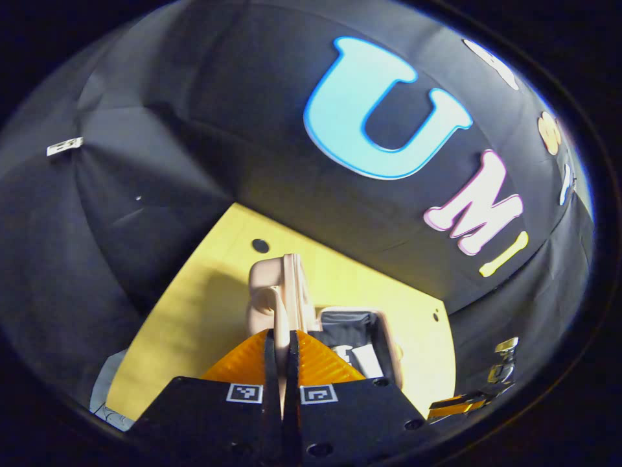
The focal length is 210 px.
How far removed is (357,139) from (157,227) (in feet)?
1.97

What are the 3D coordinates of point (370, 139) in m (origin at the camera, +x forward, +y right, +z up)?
(0.370, 0.123, 0.211)

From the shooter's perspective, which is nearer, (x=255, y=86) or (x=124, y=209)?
(x=255, y=86)

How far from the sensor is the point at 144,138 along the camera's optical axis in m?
0.33

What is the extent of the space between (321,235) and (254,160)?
1.032ft

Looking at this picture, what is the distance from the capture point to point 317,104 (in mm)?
327

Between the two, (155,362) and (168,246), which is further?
(168,246)

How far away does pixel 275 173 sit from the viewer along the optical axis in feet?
1.58

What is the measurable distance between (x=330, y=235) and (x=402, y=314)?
0.45 m

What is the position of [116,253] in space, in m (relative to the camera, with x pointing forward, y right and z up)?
(0.383, -0.523, -0.061)

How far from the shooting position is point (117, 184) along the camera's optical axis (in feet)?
1.09

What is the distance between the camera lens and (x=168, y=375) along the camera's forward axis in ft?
0.68

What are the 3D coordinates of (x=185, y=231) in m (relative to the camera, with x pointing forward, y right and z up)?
(0.603, -0.410, 0.008)

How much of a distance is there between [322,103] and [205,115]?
25.9 centimetres

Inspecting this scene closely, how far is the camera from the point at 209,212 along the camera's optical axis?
0.60 meters

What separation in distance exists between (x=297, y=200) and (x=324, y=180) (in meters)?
0.10

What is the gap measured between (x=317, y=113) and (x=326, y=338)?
1.729 feet

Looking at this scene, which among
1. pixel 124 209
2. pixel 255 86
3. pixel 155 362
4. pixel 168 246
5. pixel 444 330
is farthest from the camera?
pixel 444 330

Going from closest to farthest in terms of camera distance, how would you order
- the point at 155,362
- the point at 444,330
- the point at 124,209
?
the point at 155,362 < the point at 124,209 < the point at 444,330

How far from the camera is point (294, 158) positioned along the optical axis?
0.44 meters

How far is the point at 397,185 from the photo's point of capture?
1.486ft

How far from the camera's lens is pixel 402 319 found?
2.164 ft

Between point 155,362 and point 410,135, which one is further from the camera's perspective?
point 410,135
